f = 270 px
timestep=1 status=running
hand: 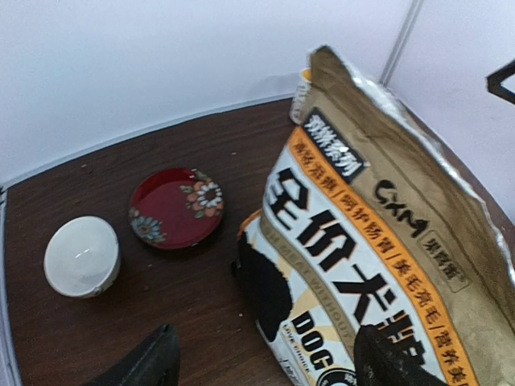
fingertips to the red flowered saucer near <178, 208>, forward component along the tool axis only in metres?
0.322
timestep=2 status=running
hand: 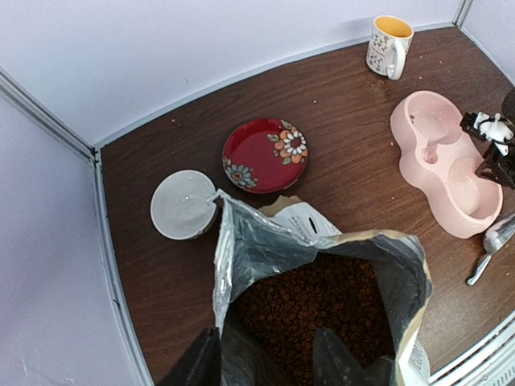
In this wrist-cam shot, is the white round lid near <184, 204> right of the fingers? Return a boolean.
False
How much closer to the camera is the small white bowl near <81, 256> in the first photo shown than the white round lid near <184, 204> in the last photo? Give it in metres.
0.132
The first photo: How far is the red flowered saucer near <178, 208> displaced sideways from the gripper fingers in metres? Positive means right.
-0.146
